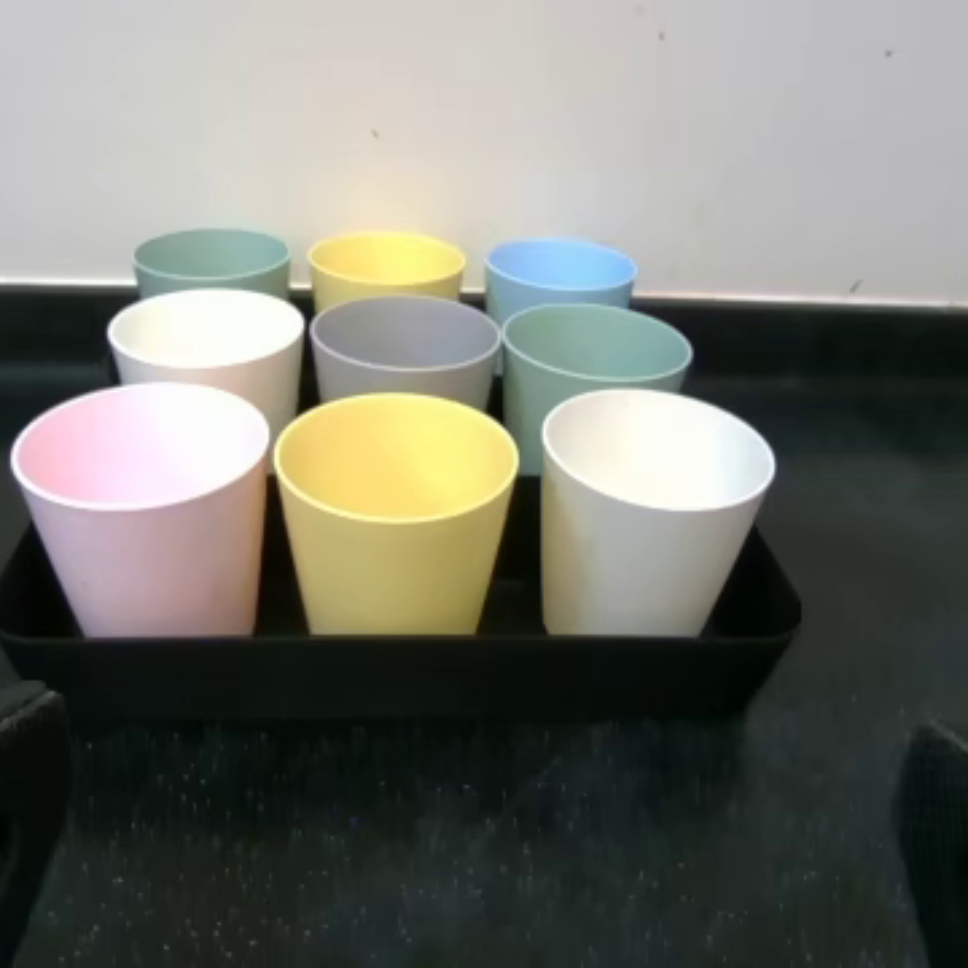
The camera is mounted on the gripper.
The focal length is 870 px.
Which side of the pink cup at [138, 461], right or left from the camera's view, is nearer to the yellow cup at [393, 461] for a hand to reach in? Right.
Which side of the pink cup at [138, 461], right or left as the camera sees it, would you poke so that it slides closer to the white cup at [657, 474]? Left.
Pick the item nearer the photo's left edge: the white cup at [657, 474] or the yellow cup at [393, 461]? The yellow cup.
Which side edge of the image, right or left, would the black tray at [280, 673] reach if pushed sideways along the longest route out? Right.
